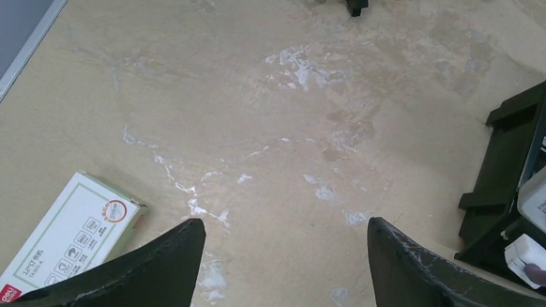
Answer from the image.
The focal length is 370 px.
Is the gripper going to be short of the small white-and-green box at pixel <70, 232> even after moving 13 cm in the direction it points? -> No.
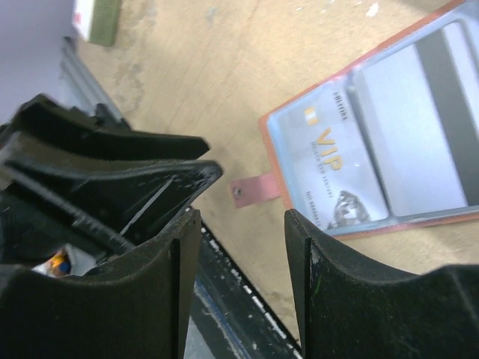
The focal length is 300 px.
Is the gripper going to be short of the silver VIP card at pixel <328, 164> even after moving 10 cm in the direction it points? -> No.
